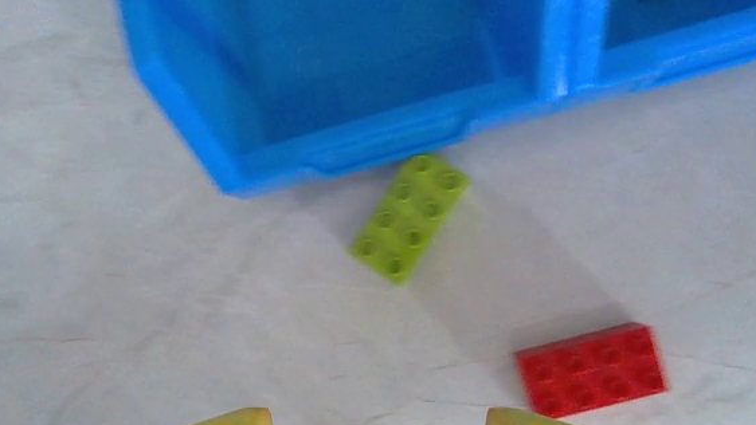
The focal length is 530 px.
> Hey, how would you shift the green lego @ column 408, row 217 so it ends up where the red lego @ column 592, row 369 is? Use the camera's left/right, up/down and forward/back. Use cm.
right 9, down 7, back 1
> Given a maximum jaw aperture of 1 cm, is the red lego @ column 592, row 369 too wide to be grasped between the jaws?
yes
> I need to know whether the green lego @ column 408, row 217 is narrow enough for fingers that open to 4.9 cm. Is it?
yes
